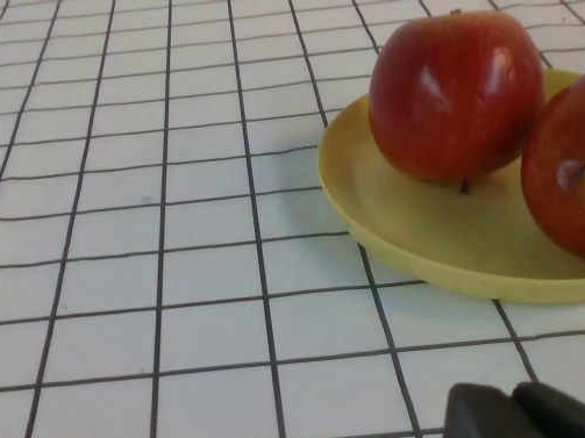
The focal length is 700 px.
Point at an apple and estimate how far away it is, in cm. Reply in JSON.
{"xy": [456, 86], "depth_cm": 29.6}
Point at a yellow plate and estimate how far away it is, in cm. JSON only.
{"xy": [476, 244], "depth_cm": 31.9}
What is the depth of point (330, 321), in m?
0.298
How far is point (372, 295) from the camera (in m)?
0.306
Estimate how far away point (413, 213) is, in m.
0.340
